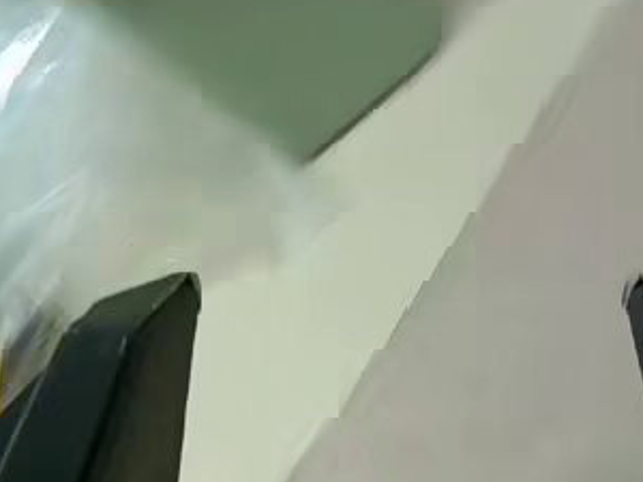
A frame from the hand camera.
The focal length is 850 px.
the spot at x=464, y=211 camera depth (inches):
11.8
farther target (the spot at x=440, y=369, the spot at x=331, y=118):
spot at x=331, y=118
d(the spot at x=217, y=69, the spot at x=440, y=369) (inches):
5.7
